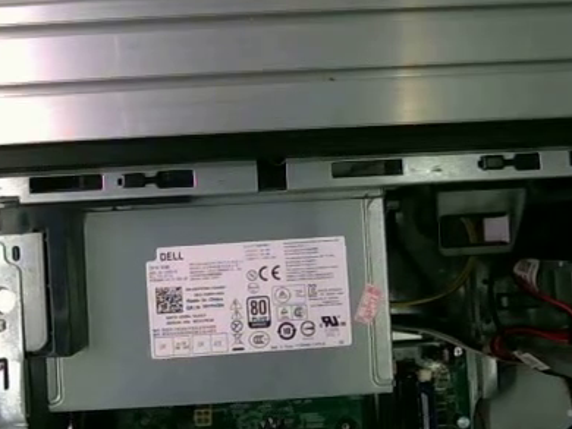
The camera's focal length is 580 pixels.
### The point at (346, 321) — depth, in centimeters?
approximately 22.7cm

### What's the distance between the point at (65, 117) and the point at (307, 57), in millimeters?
approximately 165mm

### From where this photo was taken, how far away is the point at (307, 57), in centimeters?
approximately 39.4cm

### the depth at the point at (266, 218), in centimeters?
approximately 22.4cm

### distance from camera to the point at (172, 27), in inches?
approximately 15.0in

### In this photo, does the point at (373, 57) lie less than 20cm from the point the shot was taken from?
no

